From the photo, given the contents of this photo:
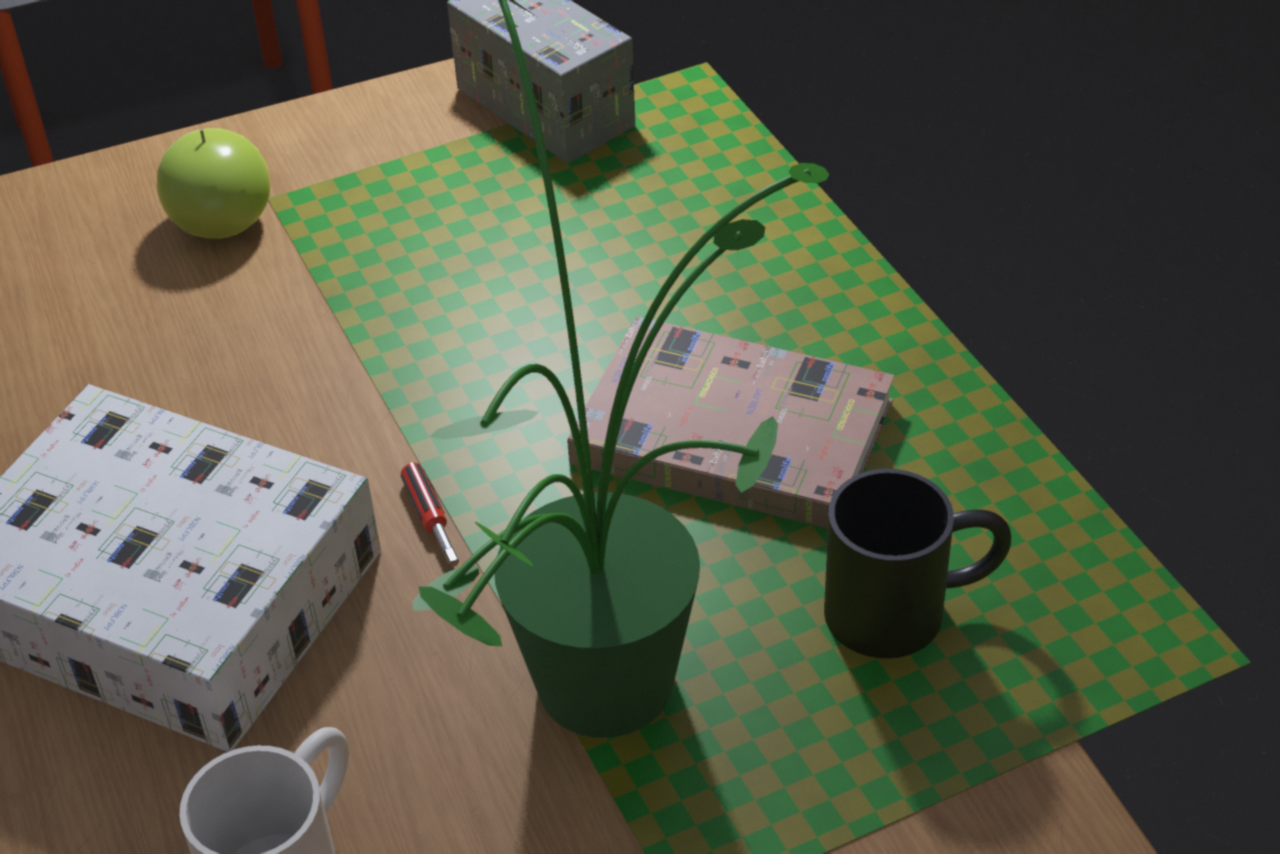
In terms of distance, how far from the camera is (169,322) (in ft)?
4.369

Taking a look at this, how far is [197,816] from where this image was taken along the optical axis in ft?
3.229

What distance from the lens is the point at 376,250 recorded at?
54.19 inches

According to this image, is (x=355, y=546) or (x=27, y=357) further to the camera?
(x=27, y=357)

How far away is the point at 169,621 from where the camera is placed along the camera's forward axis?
3.496 ft

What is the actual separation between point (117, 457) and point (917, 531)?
1.500 feet

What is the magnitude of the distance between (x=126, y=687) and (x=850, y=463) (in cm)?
43.1

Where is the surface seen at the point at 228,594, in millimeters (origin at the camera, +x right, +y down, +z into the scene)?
(-220, 90, 1078)

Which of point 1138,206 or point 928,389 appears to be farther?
point 1138,206

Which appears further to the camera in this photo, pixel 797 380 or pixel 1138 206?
pixel 1138 206

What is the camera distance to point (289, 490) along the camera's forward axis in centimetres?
113.1

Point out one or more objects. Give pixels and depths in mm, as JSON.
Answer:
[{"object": "box", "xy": [559, 66], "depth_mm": 1391}, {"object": "screwdriver", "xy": [428, 507], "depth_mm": 1185}]

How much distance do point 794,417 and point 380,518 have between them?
256 mm

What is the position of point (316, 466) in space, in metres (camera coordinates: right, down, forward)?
(-0.184, 0.022, 1.144)

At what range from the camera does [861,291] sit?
1330 mm

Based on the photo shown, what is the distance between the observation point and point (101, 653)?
42.09 inches

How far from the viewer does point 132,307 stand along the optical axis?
52.90 inches

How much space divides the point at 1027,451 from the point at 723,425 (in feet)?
0.608
